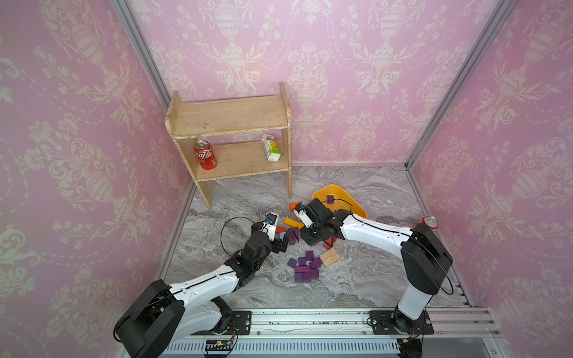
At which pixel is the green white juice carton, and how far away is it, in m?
(271, 147), 0.924 m
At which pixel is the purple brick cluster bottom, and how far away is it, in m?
(306, 270), 0.856 m
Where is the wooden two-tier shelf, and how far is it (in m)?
(234, 159), 0.959 m
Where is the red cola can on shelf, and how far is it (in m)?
(203, 151), 0.840 m
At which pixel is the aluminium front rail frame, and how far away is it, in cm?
(275, 334), 74.1 cm
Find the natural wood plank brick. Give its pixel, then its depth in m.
(328, 258), 0.883 m
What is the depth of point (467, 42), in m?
0.791
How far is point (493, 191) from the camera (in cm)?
76.1
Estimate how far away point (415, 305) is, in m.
0.590
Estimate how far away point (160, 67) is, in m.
0.866
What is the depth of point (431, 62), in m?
0.839
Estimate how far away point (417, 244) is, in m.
0.469
